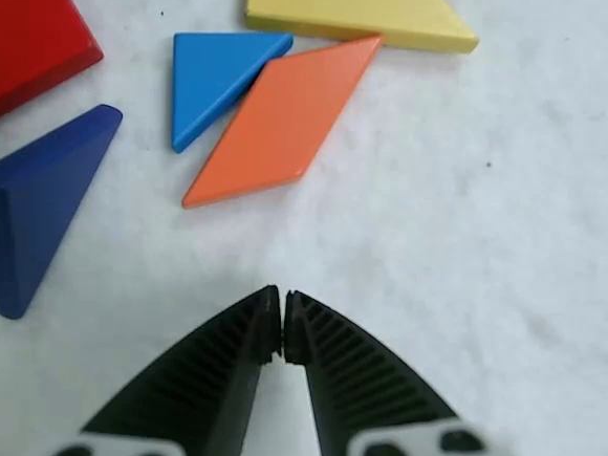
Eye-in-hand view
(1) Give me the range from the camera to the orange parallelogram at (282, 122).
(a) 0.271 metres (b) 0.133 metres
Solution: b
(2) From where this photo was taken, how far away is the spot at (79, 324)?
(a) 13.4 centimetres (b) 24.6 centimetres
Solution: a
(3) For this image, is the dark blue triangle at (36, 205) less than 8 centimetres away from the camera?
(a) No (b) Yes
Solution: a
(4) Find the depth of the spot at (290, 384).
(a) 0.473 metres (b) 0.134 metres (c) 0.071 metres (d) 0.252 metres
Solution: b
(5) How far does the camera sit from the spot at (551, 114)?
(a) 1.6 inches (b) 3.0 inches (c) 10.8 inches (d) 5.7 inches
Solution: d
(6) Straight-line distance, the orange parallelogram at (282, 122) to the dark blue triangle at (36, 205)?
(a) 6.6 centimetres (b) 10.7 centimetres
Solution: a
